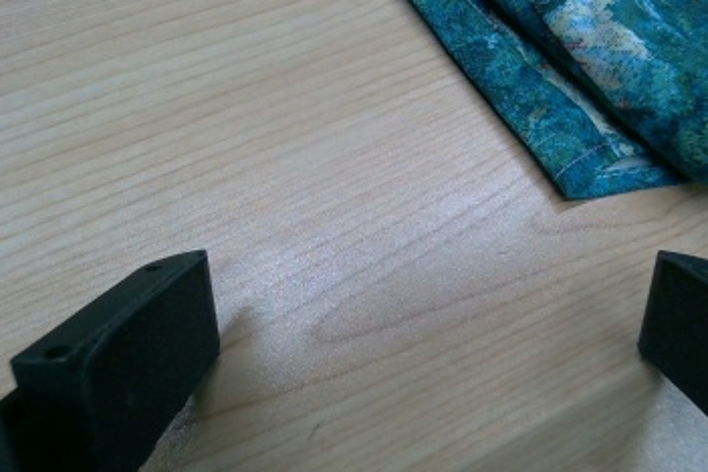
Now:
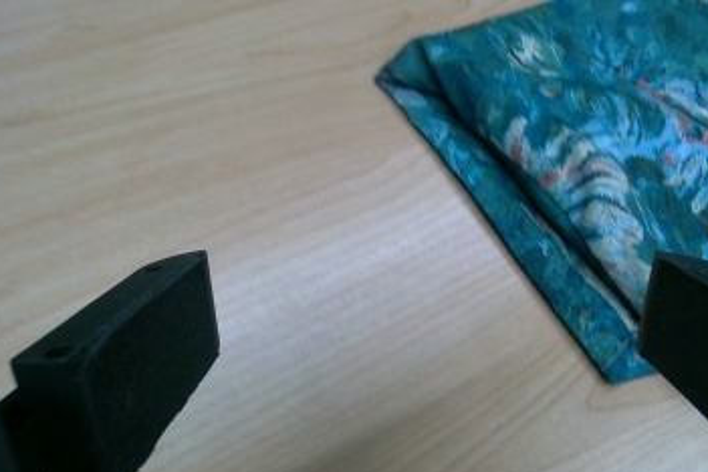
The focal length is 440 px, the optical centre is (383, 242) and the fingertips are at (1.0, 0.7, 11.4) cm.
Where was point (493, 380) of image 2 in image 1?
[406, 193]
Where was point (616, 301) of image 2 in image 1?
[586, 102]
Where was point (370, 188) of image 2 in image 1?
out of view
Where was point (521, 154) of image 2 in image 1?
out of view
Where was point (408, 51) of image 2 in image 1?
out of view
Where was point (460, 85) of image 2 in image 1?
out of view
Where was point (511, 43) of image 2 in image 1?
out of view
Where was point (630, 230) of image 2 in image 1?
out of view
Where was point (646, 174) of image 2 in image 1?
out of view
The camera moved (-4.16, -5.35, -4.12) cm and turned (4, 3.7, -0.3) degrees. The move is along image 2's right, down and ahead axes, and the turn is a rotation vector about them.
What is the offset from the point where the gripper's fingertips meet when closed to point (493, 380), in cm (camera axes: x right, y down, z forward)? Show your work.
Same point in image 1: (406, 193)
Lens distortion: small
Corrected for the turn = (406, 193) rotated by (-4, -3.7, 0.3) degrees = (378, 224)
Disparity in y = 224 − 380 = -156 px
Pixels from centre = 224 − 242 = -18 px
Depth = (focal length × move down − pixels from centre × move ahead) / disparity = (440 × (-5.35) − (-18) × (-4.12)) / (-156) = (-2354 − 74.16) / (-156) = -2428.16 / (-156) = 15.6 cm
Right of the camera = (x − centre x) × depth / focal length = (493 − 383) × 15.6 / 440 = 3.9 cm
Down from the camera = (y − centre y) × depth / focal length = (380 − 242) × 15.6 / 440 = 4.9 cm
Offset = (right, down, depth) − fingertips = (3.9, 4.9, 15.6) − (1.0, 0.7, 11.4) = (2.9, 4.2, 4.2) cm
Between the fingers? no
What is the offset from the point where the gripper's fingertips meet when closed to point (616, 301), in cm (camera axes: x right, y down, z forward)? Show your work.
Same point in image 1: (586, 102)
Lens distortion: small
Corrected for the turn = (586, 102) rotated by (-4, -3.7, 0.3) degrees = (550, 139)
Disparity in y = 139 − 301 = -162 px
Pixels from centre = 139 − 242 = -103 px
Depth = (focal length × move down − pixels from centre × move ahead) / disparity = (440 × (-5.35) − (-103) × (-4.12)) / (-162) = (-2354 − 424.36) / (-162) = -2778.36 / (-162) = 17.2 cm
Right of the camera = (x − centre x) × depth / focal length = (616 − 383) × 17.2 / 440 = 9.1 cm
Down from the camera = (y − centre y) × depth / focal length = (301 − 242) × 17.2 / 440 = 2.3 cm
Offset = (right, down, depth) − fingertips = (9.1, 2.3, 17.2) − (1.0, 0.7, 11.4) = (8.1, 1.6, 5.8) cm
Between the fingers? no
